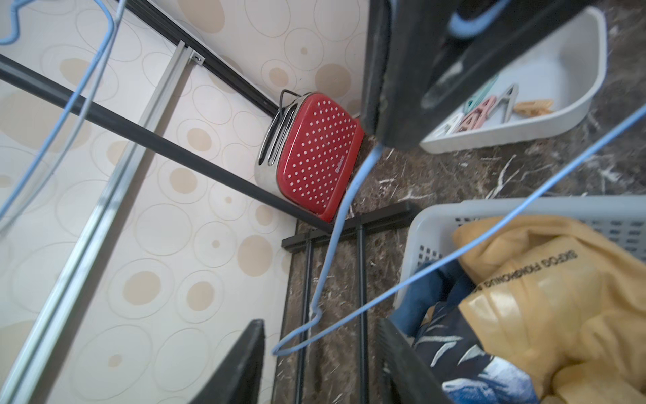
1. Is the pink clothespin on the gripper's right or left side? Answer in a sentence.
For the pink clothespin, it's right.
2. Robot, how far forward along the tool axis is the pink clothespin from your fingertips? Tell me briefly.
The pink clothespin: 35.0 cm.
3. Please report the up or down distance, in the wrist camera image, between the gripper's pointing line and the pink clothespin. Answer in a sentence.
The pink clothespin is 2.9 cm up.
